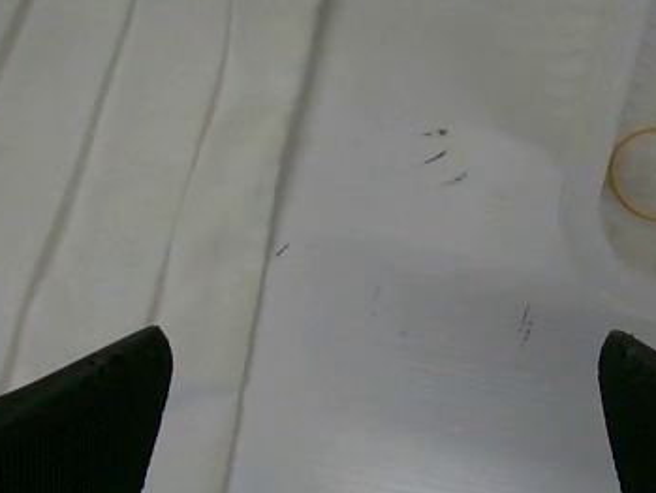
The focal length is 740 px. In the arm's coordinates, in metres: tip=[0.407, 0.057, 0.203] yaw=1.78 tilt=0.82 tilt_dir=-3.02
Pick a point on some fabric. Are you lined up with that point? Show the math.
Fabric: pixel (53, 29)
Going straight down, the gripper lands at: (361, 268)
Error right in the image ≈ -0.130 m
Error up in the image ≈ 0.103 m
Image right, in the arm's axes = (cos(yaw), sin(yaw)) = (cos(1.78), sin(1.78)) = (-0.208, 0.978)
Image up, in the arm's axes = (-sin(yaw), cos(yaw)) = (-0.978, -0.208)
Move = error right * image right + error up * image up = -0.130 * (-0.208, 0.978) + 0.103 * (-0.978, -0.208) = (-0.074, -0.149) m
Target = tip + move = (0.407, 0.057) + (-0.074, -0.149) = (0.333, -0.092) m
Length of the move = sqrt((-0.074)^2 + (-0.149)^2) = 0.166 m
Lined up (within 0.02 m)? 0.166 >= 0.02, so no
